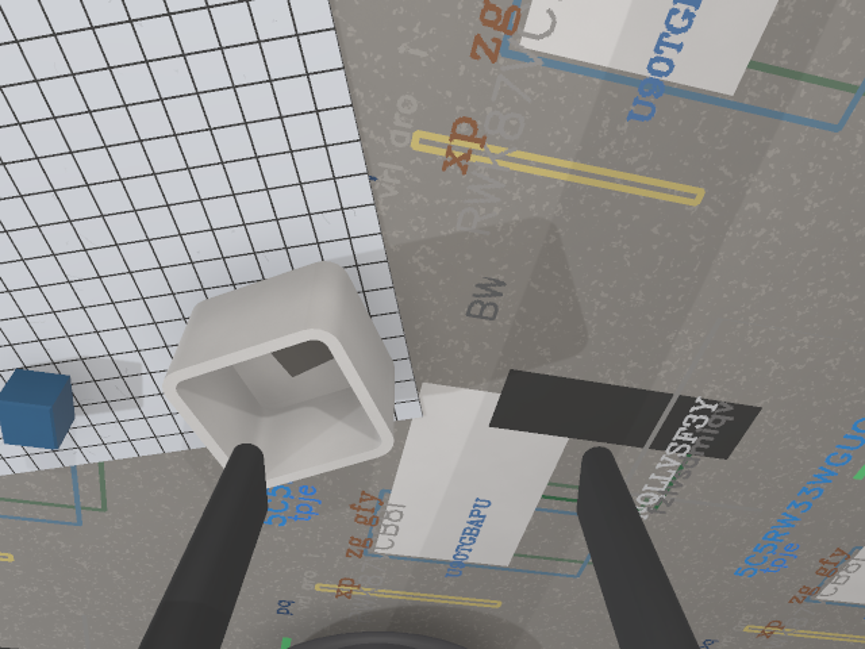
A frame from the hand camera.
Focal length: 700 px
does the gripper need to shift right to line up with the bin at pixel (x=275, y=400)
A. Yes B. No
B.
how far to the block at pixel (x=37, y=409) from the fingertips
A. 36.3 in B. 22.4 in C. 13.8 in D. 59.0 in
C.
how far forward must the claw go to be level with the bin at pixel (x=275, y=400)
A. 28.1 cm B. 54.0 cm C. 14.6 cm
A.
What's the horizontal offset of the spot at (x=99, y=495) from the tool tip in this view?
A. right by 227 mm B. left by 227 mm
B.
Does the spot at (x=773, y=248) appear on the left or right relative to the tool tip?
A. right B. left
A.
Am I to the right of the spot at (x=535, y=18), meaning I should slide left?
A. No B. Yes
A.
